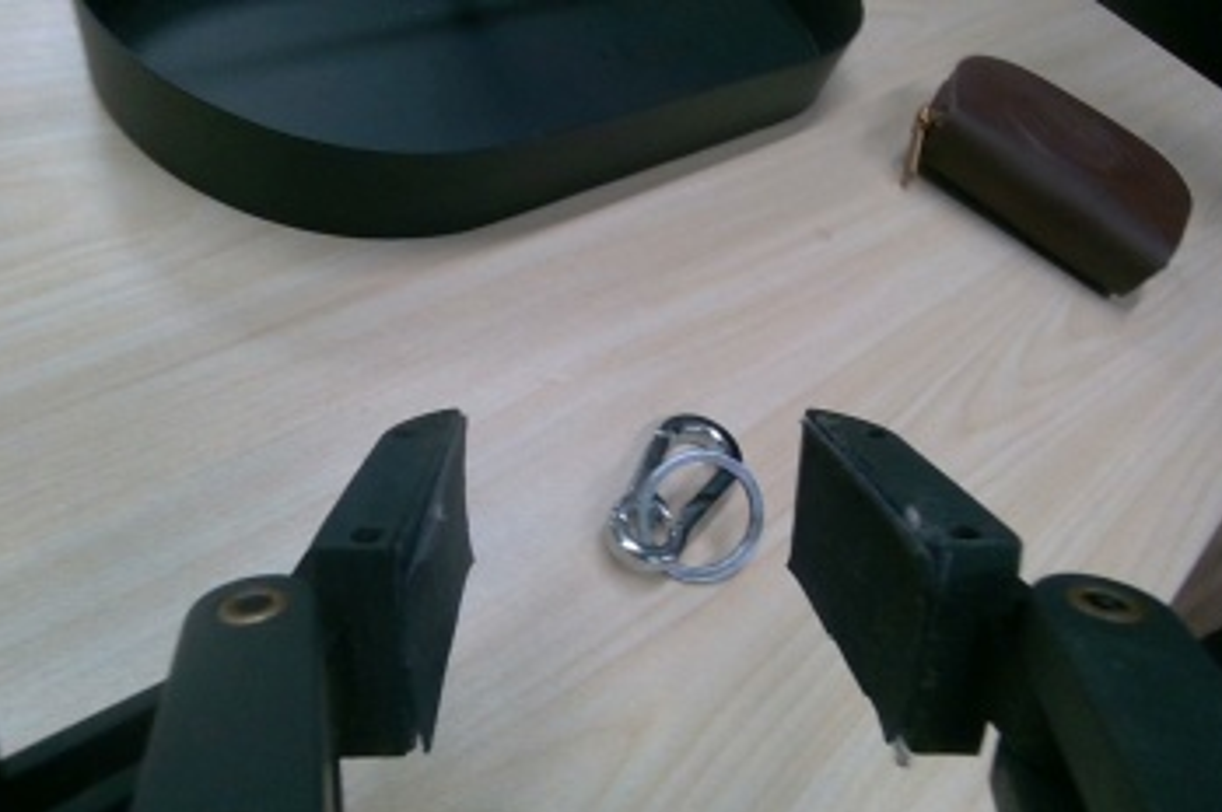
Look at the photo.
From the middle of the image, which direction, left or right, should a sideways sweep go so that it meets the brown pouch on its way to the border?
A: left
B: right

B

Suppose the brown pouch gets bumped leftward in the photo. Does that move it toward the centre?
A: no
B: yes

B

